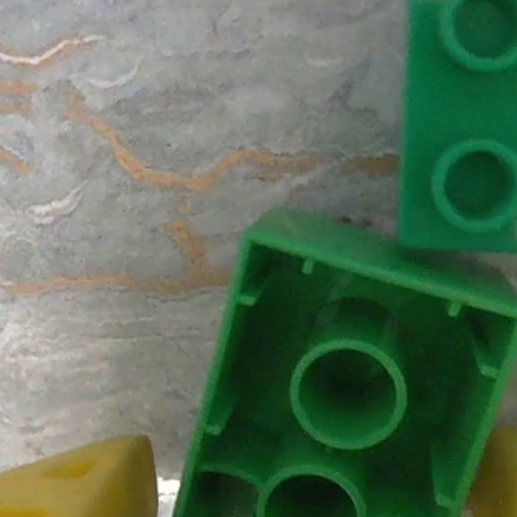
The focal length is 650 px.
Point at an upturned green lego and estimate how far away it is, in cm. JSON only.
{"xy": [339, 436], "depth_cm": 7.4}
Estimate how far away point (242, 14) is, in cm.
8.8
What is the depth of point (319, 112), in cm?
8.9
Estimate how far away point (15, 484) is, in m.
0.075
